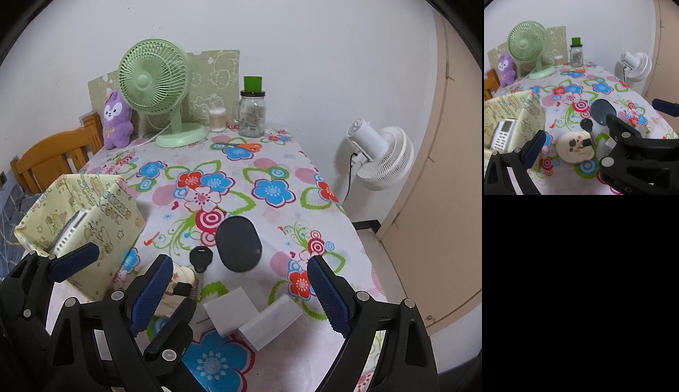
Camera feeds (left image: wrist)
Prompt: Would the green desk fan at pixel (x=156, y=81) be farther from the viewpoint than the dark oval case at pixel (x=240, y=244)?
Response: Yes

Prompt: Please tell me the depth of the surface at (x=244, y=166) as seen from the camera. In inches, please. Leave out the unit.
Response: 15.9

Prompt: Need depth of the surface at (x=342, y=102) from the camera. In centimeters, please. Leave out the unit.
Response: 57.2

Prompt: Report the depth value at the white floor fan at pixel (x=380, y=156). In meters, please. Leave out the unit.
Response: 0.516

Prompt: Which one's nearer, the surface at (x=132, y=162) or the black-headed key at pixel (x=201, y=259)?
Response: black-headed key at pixel (x=201, y=259)

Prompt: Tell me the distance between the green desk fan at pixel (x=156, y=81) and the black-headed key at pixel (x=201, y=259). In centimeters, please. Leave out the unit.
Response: 39.9

